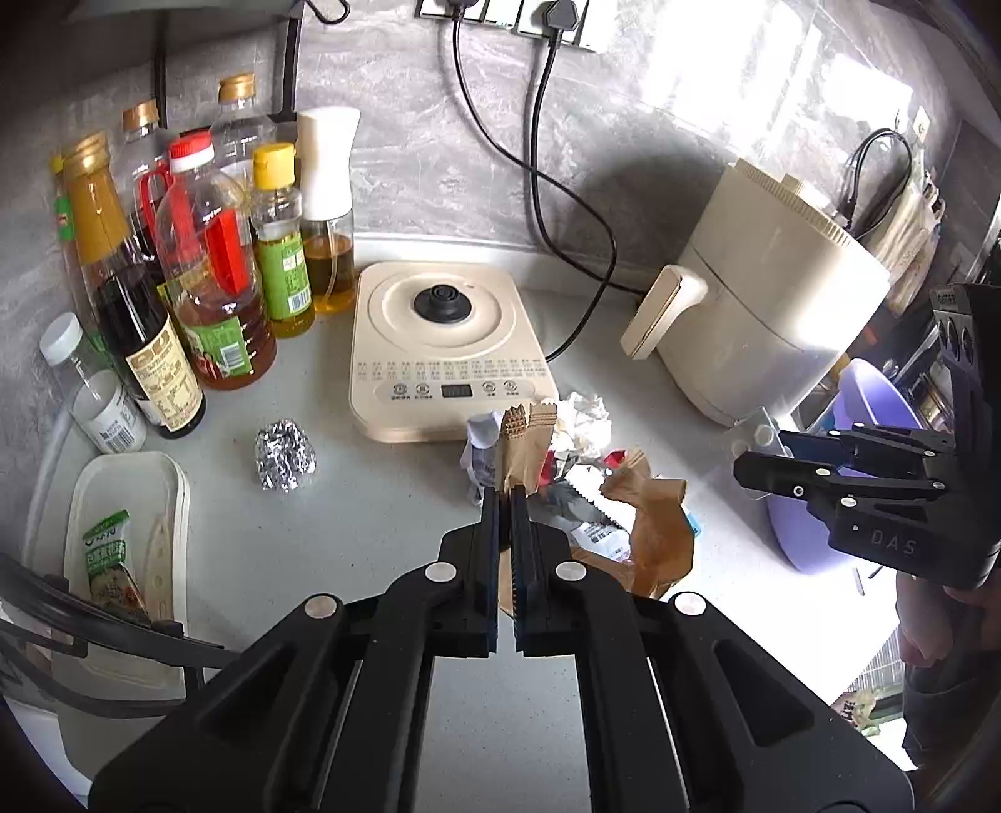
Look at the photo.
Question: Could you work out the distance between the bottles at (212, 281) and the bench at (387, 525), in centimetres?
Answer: I'd say 21.8 cm.

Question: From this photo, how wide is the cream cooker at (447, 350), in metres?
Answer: 0.168 m, roughly.

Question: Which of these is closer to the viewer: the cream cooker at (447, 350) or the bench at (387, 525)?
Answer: It looks like the bench is nearer.

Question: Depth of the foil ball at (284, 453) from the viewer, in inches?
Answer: It's about 8.9 in away.

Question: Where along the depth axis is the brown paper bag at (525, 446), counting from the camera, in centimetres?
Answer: It's roughly 12.6 cm from the lens.

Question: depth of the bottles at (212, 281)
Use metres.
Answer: I'd say 0.211 m.

